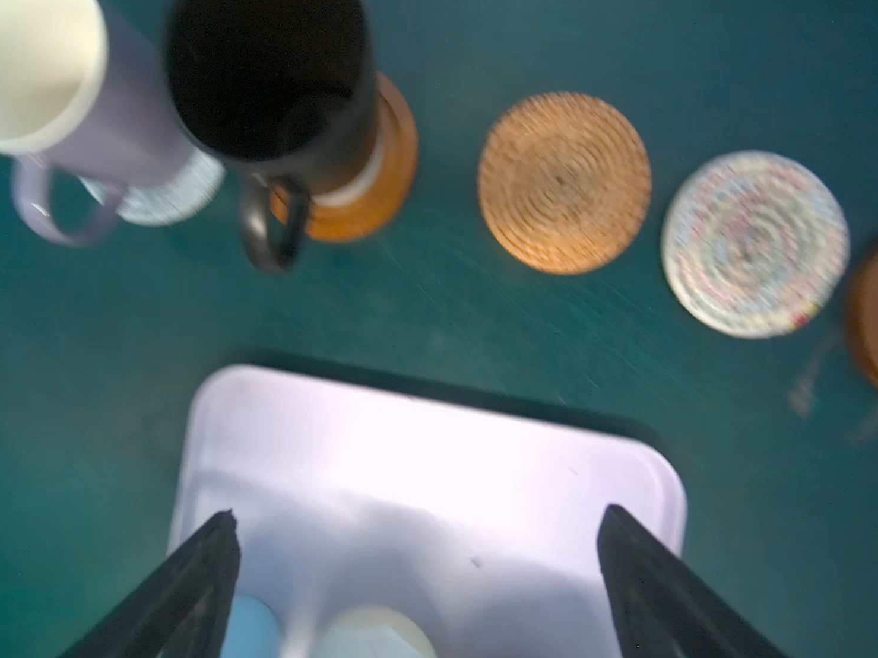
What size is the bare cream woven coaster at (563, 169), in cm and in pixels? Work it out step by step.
Physical span: about 10.9 cm
Edges: (478, 183), (650, 183)
Span in the image = 650 - 478 = 172 px
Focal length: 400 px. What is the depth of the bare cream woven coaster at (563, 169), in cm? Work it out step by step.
Distance from the camera = focal length * physical span / span in the image = 400 * 10.9 / 172 = 25.3 cm
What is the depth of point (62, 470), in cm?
27.6
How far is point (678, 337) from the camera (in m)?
0.255
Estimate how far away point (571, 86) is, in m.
0.262
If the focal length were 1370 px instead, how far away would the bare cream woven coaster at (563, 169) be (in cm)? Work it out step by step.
Distance from the camera = focal length * physical span / span in the image = 1370 * 10.9 / 172 = 86.8 cm
